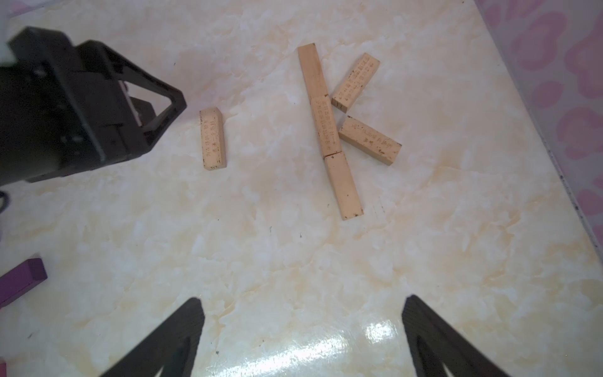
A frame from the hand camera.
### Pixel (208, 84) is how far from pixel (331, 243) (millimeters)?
268 millimeters

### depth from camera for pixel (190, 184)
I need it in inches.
11.1 inches

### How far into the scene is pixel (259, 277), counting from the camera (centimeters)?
25.6 centimeters

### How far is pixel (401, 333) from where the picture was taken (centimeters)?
23.6 centimeters

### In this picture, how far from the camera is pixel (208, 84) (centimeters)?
30.5 centimeters

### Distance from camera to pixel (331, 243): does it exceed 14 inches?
no

